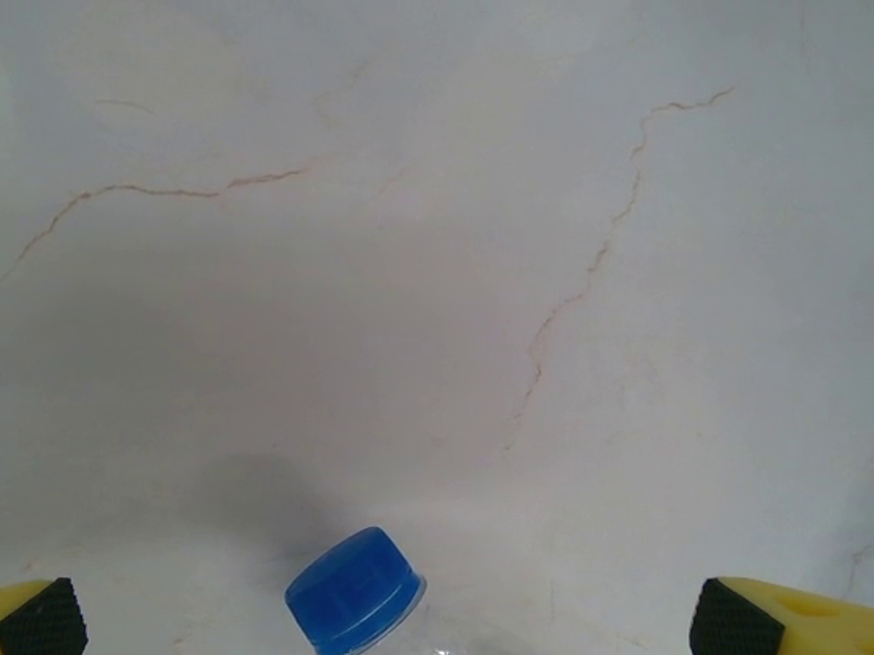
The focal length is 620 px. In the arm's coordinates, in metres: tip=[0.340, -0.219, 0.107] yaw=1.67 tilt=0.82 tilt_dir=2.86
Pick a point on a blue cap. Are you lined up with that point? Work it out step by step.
Blue cap: at (353, 594)
Going straight down, the gripper lands at: (294, 595)
Gap right in the picture ≈ 0.012 m
Gap up in the picture ≈ 0.001 m
Picture right, in the arm's axes = (cos(yaw), sin(yaw)) = (cos(1.67), sin(1.67)) = (-0.099, 0.995)
Picture up, in the arm's axes = (-sin(yaw), cos(yaw)) = (-0.995, -0.099)
Move = gap right × picture right + gap up × picture up = 0.012 × (-0.099, 0.995) + 0.001 × (-0.995, -0.099) = (-0.002, 0.012) m
New position = tip + move = (0.340, -0.219) + (-0.002, 0.012) = (0.338, -0.207) m
Distance to move = √((-0.002)² + 0.012²) = 0.012 m
Lined up (within 0.02 m)? 0.012 < 0.02, so yes
